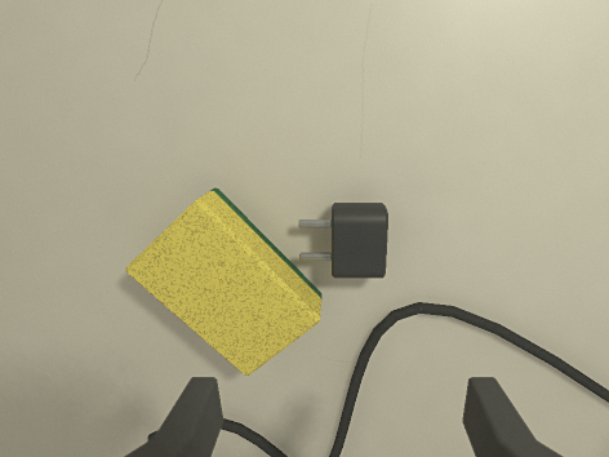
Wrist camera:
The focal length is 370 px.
**The sponge at (229, 283) closer than 50 mm to the fingertips? Write 1 for yes and 0 for no.**
0

**The charger at (354, 240) closer than 200 mm to the fingertips? Write 1 for yes and 0 for no.**
1

**The spot at (161, 118) closer than 130 mm to the fingertips? Write 1 for yes and 0 for no.**
0

**The spot at (462, 202) closer than 59 mm to the fingertips? Write 1 for yes and 0 for no.**
0

**how much further forward from the jaw tips to the spot at (44, 336)
(Unit: millimetres) Answer in a sentence.**
Projected onto the approach axis, the distance from the fingertips to the spot at (44, 336) comes to 106 mm.

**What's the sideways correction so the jaws line up with the spot at (44, 336) in millimetres? Answer in a sentence.**
In the left-right direction, the spot at (44, 336) is displaced from the claw by 190 mm to the left.

